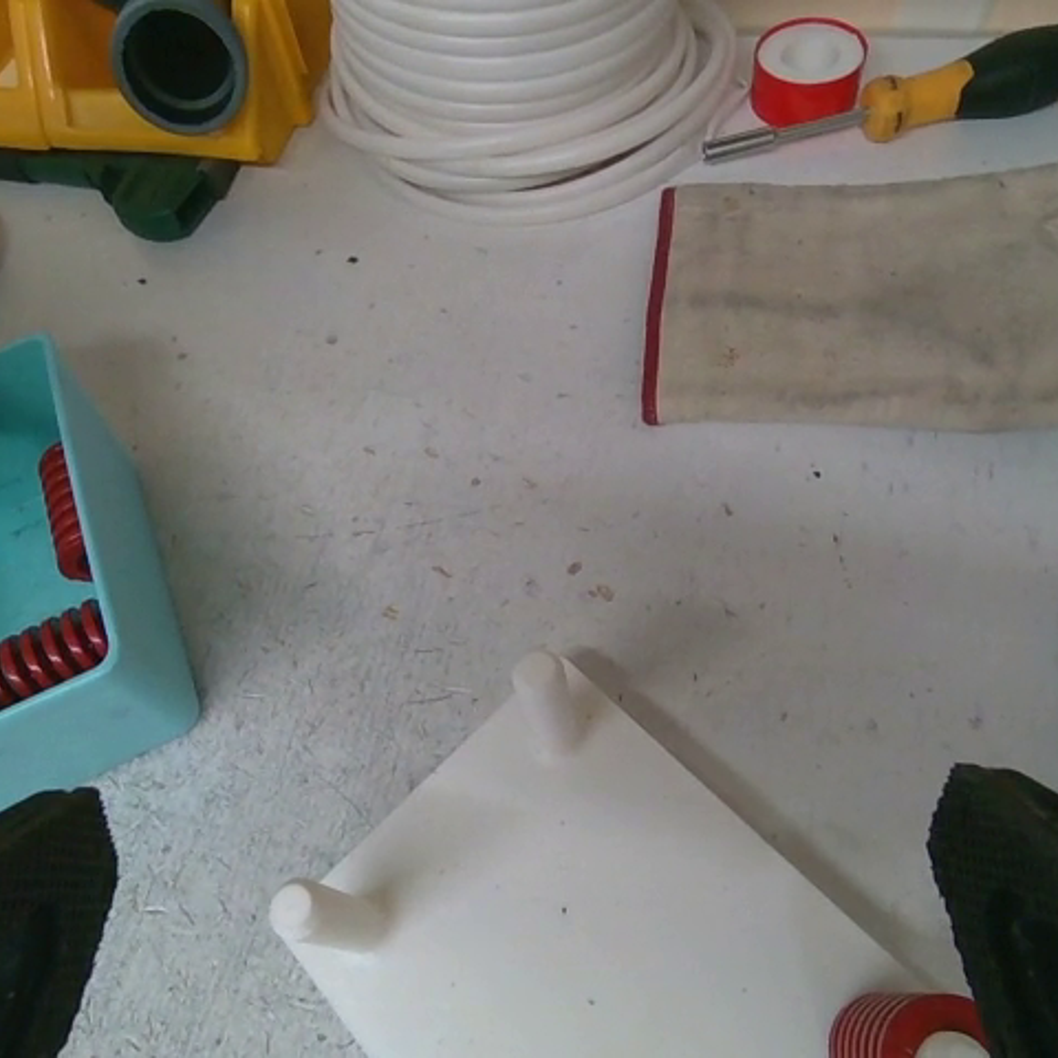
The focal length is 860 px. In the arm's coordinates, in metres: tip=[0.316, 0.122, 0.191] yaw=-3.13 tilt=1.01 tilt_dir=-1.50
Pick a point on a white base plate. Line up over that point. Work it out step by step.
White base plate: pixel (585, 909)
Spot straight below the gripper: (575, 948)
Error right in the picture ≈ 0.003 m
Error up in the picture ≈ 0.010 m
Picture right, in the arm's axes = (cos(yaw), sin(yaw)) = (cos(-3.13), sin(-3.13)) = (-1.000, -0.012)
Picture up, in the arm's axes = (-sin(yaw), cos(yaw)) = (0.012, -1.000)
Move = error right * picture right + error up * picture up = 0.003 * (-1.000, -0.012) + 0.010 * (0.012, -1.000) = (-0.003, -0.010) m
Goal = tip + move = (0.316, 0.122) + (-0.003, -0.010) = (0.313, 0.112) m
Length of the move = sqrt((-0.003)^2 + (-0.010)^2) = 0.010 m
Lined up to begin with (within 0.02 m)? 0.010 < 0.02, so yes
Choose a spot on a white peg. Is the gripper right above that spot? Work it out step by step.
White peg: pixel (311, 913)
Spot straight below the gripper: (575, 948)
Error right in the picture ≈ -0.058 m
Error up in the picture ≈ 0.003 m
Picture right, in the arm's axes = (cos(yaw), sin(yaw)) = (cos(-3.13), sin(-3.13)) = (-1.000, -0.012)
Picture up, in the arm's axes = (-sin(yaw), cos(yaw)) = (0.012, -1.000)
Move = error right * picture right + error up * picture up = -0.058 * (-1.000, -0.012) + 0.003 * (0.012, -1.000) = (0.058, -0.002) m
Goal = tip + move = (0.316, 0.122) + (0.058, -0.002) = (0.374, 0.120) m
Length of the move = sqrt(0.058^2 + (-0.002)^2) = 0.058 m
Lined up (within 0.02 m)? 0.058 >= 0.02, so no
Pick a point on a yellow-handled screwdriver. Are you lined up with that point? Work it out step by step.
Yellow-handled screwdriver: pixel (1037, 67)
Spot straight below the gripper: (575, 948)
Error right in the picture ≈ 0.216 m
Error up in the picture ≈ 0.342 m
Picture right, in the arm's axes = (cos(yaw), sin(yaw)) = (cos(-3.13), sin(-3.13)) = (-1.000, -0.012)
Picture up, in the arm's axes = (-sin(yaw), cos(yaw)) = (0.012, -1.000)
Move = error right * picture right + error up * picture up = 0.216 * (-1.000, -0.012) + 0.342 * (0.012, -1.000) = (-0.212, -0.345) m
Goal = tip + move = (0.316, 0.122) + (-0.212, -0.345) = (0.104, -0.223) m
Length of the move = sqrt((-0.212)^2 + (-0.345)^2) = 0.405 m
Lined up (within 0.02 m)? 0.405 >= 0.02, so no
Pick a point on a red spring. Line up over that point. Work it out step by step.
Red spring: pixel (60, 649)
Spot straight below the gripper: (575, 948)
Error right in the picture ≈ -0.171 m
Error up in the picture ≈ 0.091 m
Picture right, in the arm's axes = (cos(yaw), sin(yaw)) = (cos(-3.13), sin(-3.13)) = (-1.000, -0.012)
Picture up, in the arm's axes = (-sin(yaw), cos(yaw)) = (0.012, -1.000)
Move = error right * picture right + error up * picture up = -0.171 * (-1.000, -0.012) + 0.091 * (0.012, -1.000) = (0.172, -0.089) m
Goal = tip + move = (0.316, 0.122) + (0.172, -0.089) = (0.488, 0.033) m
Length of the move = sqrt(0.172^2 + (-0.089)^2) = 0.194 m
Lined up to begin with (within 0.02 m)? 0.194 >= 0.02, so no
